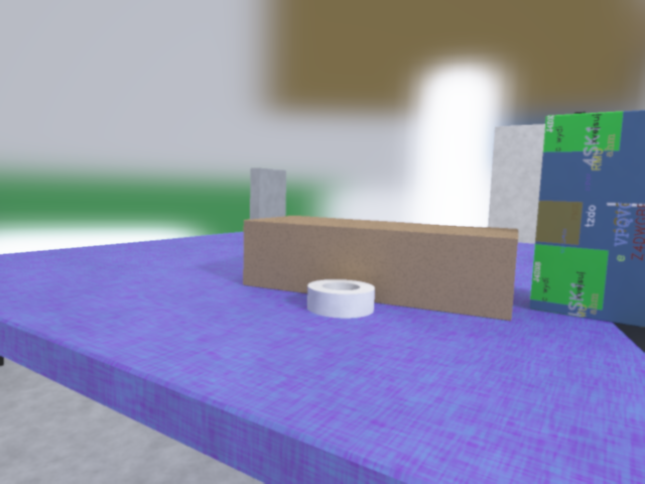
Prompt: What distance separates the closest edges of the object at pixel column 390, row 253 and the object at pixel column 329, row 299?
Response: 5 mm.

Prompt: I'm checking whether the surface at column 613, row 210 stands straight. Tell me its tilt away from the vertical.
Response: 0°.

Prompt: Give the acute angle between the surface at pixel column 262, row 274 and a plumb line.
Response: 0°.

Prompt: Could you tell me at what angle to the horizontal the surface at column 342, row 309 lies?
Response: 90°.

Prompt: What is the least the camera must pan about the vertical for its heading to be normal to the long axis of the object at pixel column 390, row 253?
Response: 24°.

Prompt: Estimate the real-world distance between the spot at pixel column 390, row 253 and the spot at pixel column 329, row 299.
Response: 75 mm.

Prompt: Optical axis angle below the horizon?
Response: 7°.

